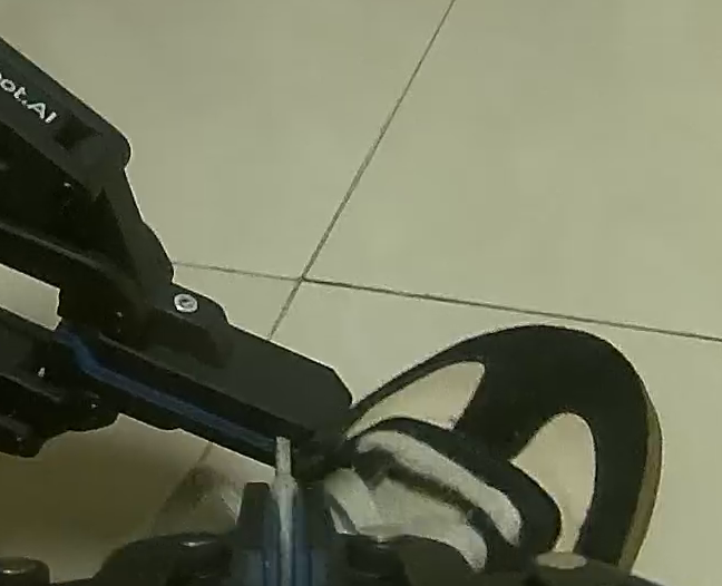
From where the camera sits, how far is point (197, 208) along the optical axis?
40.0 centimetres

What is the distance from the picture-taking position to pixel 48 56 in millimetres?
572

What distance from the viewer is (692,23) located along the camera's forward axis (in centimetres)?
41.6

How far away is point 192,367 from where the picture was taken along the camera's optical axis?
17.2 cm

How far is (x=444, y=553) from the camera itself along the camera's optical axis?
0.099 metres

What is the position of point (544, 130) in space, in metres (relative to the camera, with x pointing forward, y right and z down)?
(0.381, 0.087, -0.076)

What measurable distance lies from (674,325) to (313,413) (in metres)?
0.169

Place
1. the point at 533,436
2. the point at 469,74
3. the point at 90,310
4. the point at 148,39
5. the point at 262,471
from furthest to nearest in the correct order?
1. the point at 148,39
2. the point at 469,74
3. the point at 262,471
4. the point at 533,436
5. the point at 90,310

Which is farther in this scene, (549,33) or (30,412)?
(549,33)

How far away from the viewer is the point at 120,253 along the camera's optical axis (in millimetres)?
157

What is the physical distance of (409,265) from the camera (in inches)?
13.45

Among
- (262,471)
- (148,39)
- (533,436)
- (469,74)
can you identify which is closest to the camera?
(533,436)

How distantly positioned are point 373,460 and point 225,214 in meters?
0.211

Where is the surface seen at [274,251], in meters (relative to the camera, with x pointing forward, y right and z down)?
(0.367, -0.038, -0.019)

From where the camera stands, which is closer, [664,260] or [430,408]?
[430,408]

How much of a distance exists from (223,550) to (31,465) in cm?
24.1

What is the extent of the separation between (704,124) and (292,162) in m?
0.201

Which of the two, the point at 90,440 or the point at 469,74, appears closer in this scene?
the point at 90,440

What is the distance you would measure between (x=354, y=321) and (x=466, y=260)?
52 mm

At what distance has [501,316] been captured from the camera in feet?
1.025

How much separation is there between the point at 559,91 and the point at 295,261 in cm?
16.0

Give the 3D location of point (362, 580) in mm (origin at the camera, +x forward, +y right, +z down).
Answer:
(98, 1, 35)

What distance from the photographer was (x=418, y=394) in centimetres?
24.1
